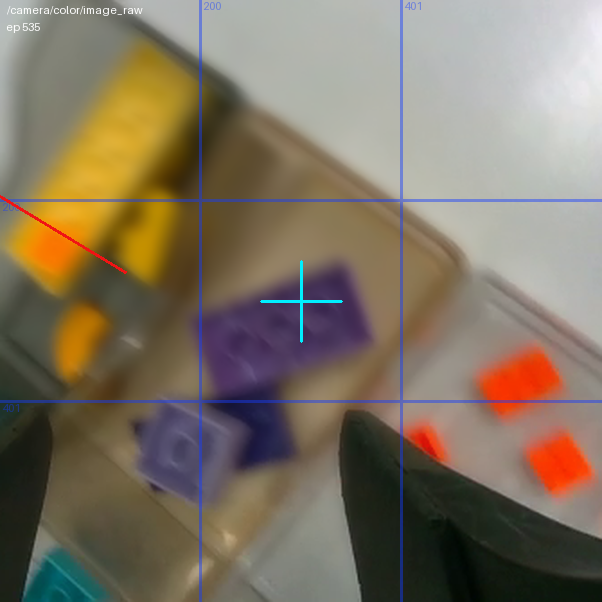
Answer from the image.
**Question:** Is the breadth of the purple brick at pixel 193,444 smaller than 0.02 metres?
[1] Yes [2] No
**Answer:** [2]

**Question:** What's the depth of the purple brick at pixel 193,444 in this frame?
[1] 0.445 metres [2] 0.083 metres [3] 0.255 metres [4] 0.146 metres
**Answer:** [3]

